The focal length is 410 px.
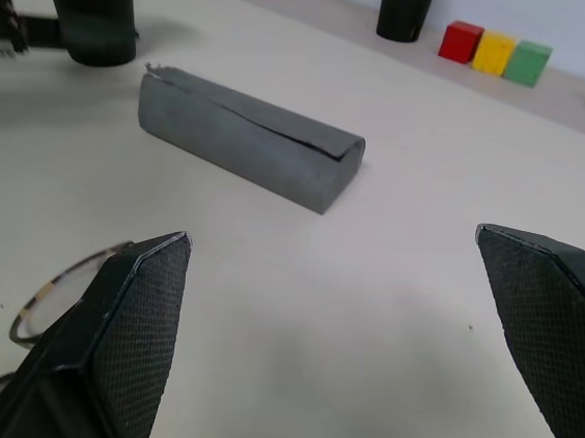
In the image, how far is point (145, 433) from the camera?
2.79 inches

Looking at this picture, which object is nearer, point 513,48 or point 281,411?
point 281,411

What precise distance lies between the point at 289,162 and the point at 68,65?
26.4 cm

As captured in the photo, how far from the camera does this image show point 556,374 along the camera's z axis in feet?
0.229

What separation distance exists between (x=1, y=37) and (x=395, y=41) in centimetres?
47.5

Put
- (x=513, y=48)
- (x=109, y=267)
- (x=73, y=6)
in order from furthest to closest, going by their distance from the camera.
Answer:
(x=513, y=48) → (x=73, y=6) → (x=109, y=267)

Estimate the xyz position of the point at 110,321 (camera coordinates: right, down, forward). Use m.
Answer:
(-0.027, 0.016, 0.061)

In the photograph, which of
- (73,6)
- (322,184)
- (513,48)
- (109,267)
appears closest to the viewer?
(109,267)

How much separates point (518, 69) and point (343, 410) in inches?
19.57

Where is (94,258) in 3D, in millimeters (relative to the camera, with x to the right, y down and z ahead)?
(-96, 19, 198)

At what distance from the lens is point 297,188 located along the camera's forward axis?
0.249 metres

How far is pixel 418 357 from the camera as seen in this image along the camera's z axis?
0.514 ft

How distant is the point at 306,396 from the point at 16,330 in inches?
4.77

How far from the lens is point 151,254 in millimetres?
79

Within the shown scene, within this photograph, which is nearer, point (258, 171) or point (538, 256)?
point (538, 256)

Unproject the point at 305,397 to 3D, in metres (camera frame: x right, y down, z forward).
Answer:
(0.005, 0.067, 0.153)

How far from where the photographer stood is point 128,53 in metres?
0.389

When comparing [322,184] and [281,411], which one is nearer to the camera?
[281,411]

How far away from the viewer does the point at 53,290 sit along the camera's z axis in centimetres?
18.1

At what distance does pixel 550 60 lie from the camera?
0.554m

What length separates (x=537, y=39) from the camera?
55.1 cm

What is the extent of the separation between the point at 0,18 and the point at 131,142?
10.1cm
